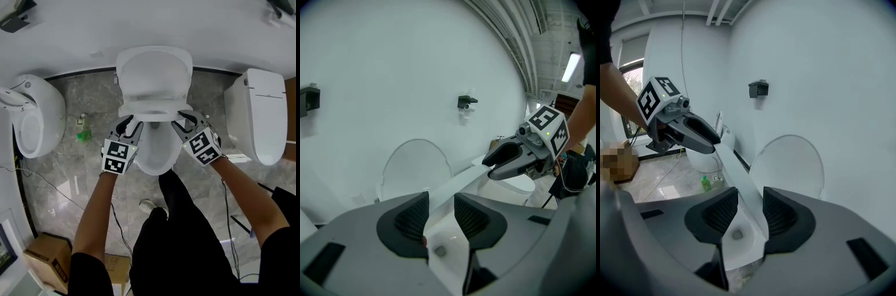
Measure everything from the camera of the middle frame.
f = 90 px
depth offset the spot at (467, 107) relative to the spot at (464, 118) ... -13.4 cm
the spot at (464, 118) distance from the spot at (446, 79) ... 38.6 cm
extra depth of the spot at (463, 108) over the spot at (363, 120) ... 41.5 cm
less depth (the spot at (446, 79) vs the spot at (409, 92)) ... the spot at (409, 92)
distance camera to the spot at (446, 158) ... 41.1 cm
